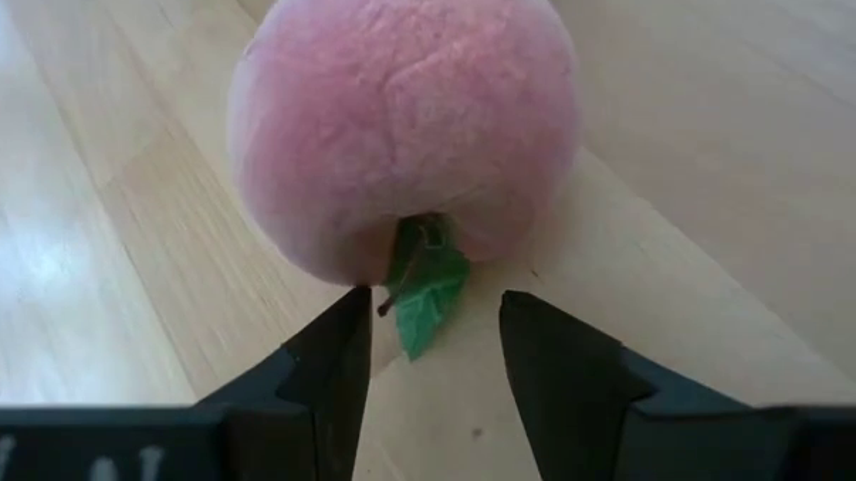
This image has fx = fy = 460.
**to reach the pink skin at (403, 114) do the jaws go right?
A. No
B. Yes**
A. No

